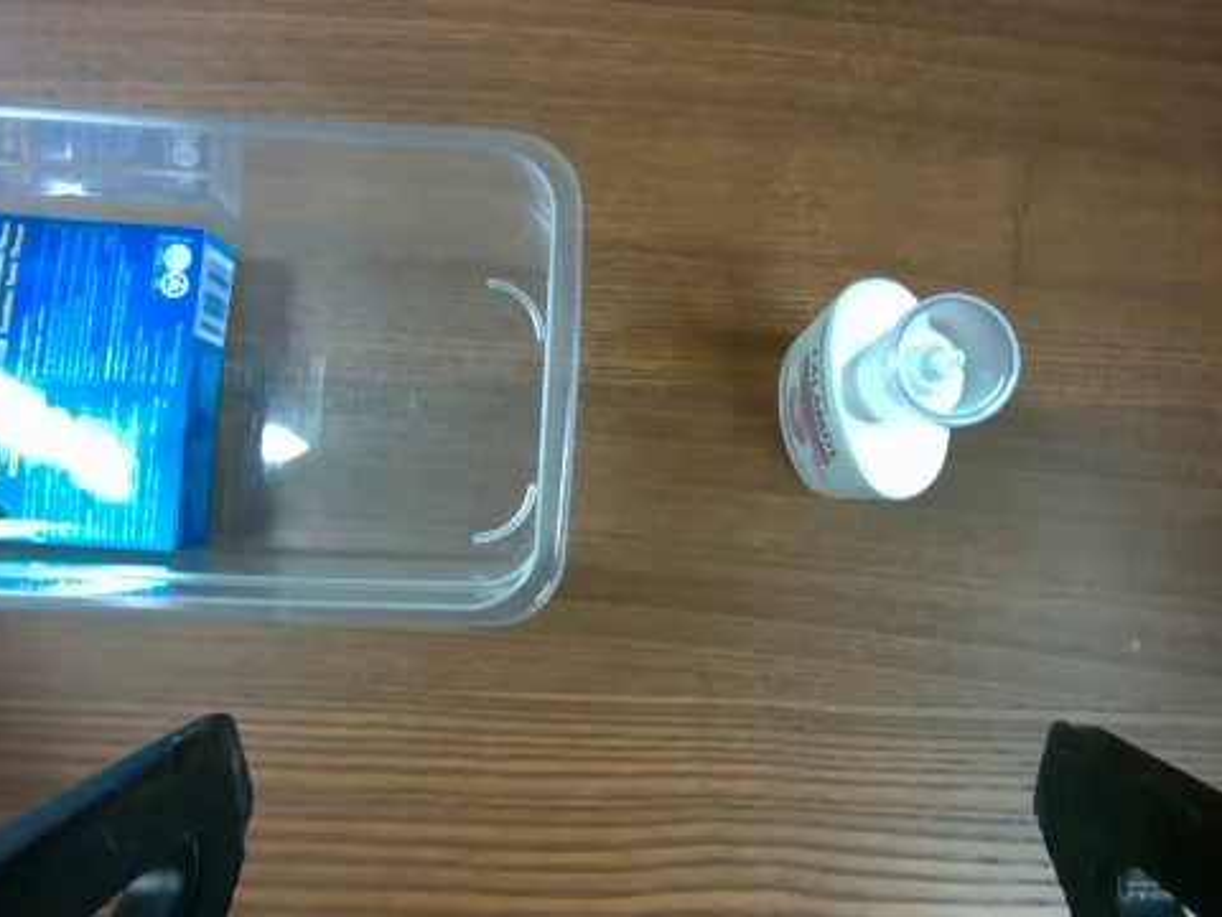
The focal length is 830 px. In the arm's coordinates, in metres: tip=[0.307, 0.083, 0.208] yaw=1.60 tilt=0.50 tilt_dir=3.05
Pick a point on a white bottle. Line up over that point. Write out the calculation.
White bottle: at (902, 370)
Going straight down, the gripper lands at: (628, 584)
Gap right in the picture ≈ 0.060 m
Gap up in the picture ≈ 0.060 m
Picture right, in the arm's axes = (cos(yaw), sin(yaw)) = (cos(1.60), sin(1.60)) = (-0.029, 1.000)
Picture up, in the arm's axes = (-sin(yaw), cos(yaw)) = (-1.000, -0.029)
Move = gap right × picture right + gap up × picture up = 0.060 × (-0.029, 1.000) + 0.060 × (-1.000, -0.029) = (-0.062, 0.058) m
Goal = tip + move = (0.307, 0.083) + (-0.062, 0.058) = (0.245, 0.141) m
Distance to move = √((-0.062)² + 0.058²) = 0.085 m
Lined up to begin with (within 0.02 m)? 0.085 ≥ 0.02, so no
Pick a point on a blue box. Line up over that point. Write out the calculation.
Blue box: at (92, 301)
Going straight down, the gripper lands at: (628, 584)
Gap right in the picture ≈ -0.181 m
Gap up in the picture ≈ 0.095 m
Picture right, in the arm's axes = (cos(yaw), sin(yaw)) = (cos(1.60), sin(1.60)) = (-0.029, 1.000)
Picture up, in the arm's axes = (-sin(yaw), cos(yaw)) = (-1.000, -0.029)
Move = gap right × picture right + gap up × picture up = -0.181 × (-0.029, 1.000) + 0.095 × (-1.000, -0.029) = (-0.090, -0.184) m
Goal = tip + move = (0.307, 0.083) + (-0.090, -0.184) = (0.217, -0.101) m
Distance to move = √((-0.090)² + (-0.184)²) = 0.205 m
Lined up to begin with (within 0.02 m)? 0.205 ≥ 0.02, so no
